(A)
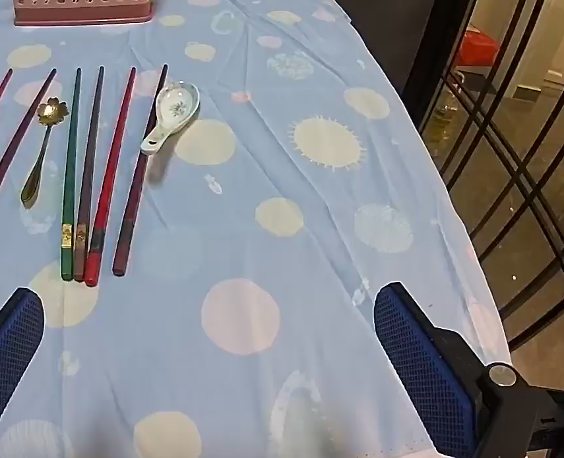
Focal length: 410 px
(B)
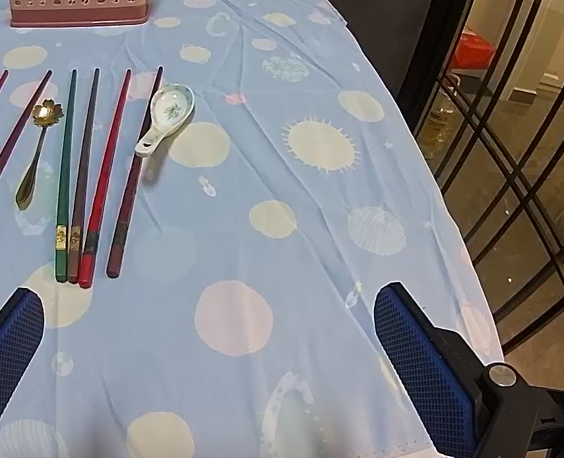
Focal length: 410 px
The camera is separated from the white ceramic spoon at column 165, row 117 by 13.0 in.
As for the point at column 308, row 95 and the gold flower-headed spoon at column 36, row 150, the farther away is the point at column 308, row 95.
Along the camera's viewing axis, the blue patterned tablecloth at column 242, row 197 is 11.7 in out.
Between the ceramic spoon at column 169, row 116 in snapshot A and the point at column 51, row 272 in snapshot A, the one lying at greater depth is the ceramic spoon at column 169, row 116 in snapshot A.
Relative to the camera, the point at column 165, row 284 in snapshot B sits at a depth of 9.4 in.
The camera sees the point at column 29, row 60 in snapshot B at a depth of 13.7 in.
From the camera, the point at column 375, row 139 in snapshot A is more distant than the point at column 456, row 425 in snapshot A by 11.5 in.
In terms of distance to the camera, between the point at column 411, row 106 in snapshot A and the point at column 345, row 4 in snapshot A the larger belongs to the point at column 411, row 106 in snapshot A.
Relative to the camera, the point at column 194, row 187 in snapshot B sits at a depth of 11.5 in.
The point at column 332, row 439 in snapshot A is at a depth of 8.0 in.
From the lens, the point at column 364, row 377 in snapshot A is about 9.0 in away.
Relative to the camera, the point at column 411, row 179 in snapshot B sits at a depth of 13.8 in.
